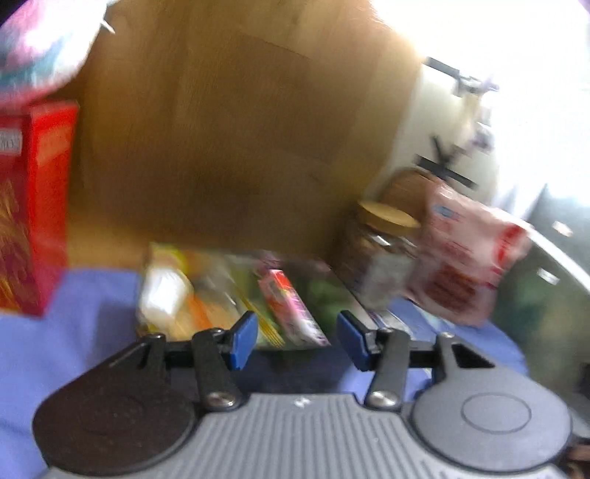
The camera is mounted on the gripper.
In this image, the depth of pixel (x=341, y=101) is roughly 302 millimetres.
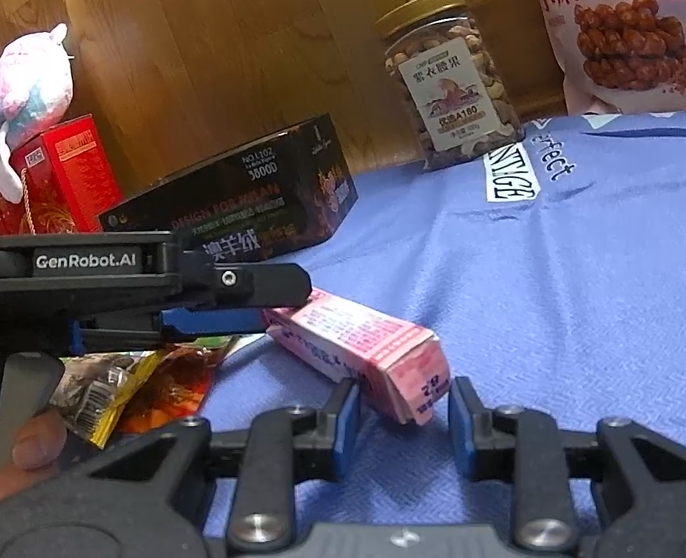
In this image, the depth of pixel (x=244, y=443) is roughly 90 millimetres.
